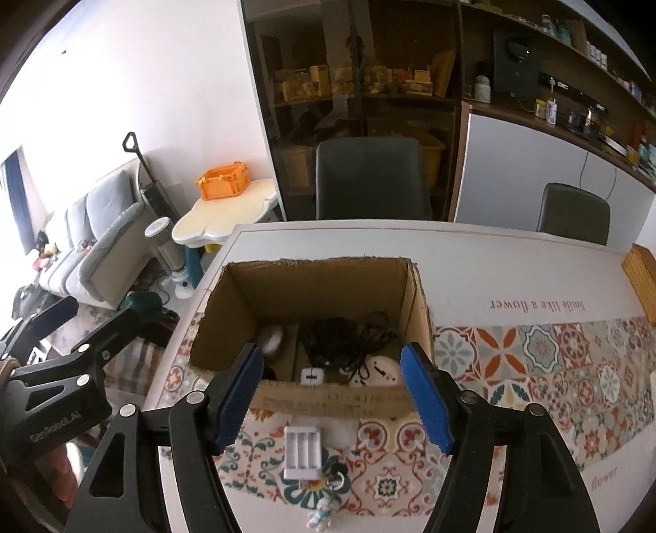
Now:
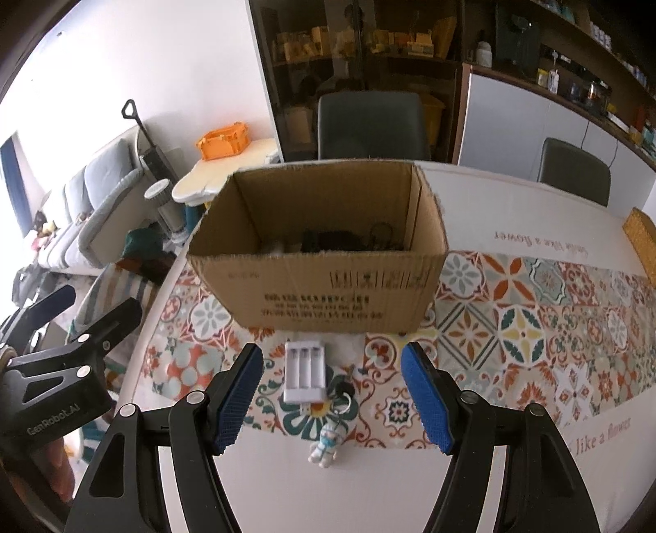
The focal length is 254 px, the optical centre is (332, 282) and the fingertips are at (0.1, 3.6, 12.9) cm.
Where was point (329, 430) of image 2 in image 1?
[324, 504]
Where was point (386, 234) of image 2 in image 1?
[382, 321]
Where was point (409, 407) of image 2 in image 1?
[396, 481]
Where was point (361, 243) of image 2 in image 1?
[355, 333]
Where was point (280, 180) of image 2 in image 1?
[275, 275]
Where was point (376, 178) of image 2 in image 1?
[372, 275]
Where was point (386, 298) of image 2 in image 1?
[378, 389]
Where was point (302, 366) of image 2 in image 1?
[300, 448]
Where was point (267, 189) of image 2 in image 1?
[263, 282]
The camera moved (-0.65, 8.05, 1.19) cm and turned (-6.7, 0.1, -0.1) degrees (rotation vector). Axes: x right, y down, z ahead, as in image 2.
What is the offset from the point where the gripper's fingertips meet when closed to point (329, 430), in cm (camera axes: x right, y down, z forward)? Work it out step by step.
In image 1: (324, 504)
Lens distortion: too large to triangulate
Depth ~ 22.3 cm
Right of the camera ~ -0.3 cm
Down from the camera ~ 14.8 cm
Offset = (right, down, depth) - fingertips = (-0.3, 14.8, 22.3) - (0.1, 3.6, 12.9) = (-0.4, 11.2, 9.4) cm
Would the fingertips close on that exact spot? no
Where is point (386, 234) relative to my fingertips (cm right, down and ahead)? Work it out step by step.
In image 1: (382, 321)
Lens distortion: small
With the camera's turn undone = (382, 321) rotated by (6.7, -0.1, 0.1) degrees = (381, 291)
Disparity in y = 291 - 234 = 57 px
Pixels from centre = 291 - 282 = 9 px
Depth = (focal length * move down - pixels from centre * move ahead) / disparity = (254 * 8.05 - 9 * 1.19) / 57 = (2044.7 - 10.71) / 57 = 2033.99 / 57 = 35.7 cm
Right of the camera ~ 7.9 cm
Down from the camera ~ -7.0 cm
Offset = (right, down, depth) - fingertips = (7.9, -7.0, 35.7) - (0.1, 3.6, 12.9) = (7.8, -10.6, 22.8) cm
Would the fingertips close on that exact spot? no
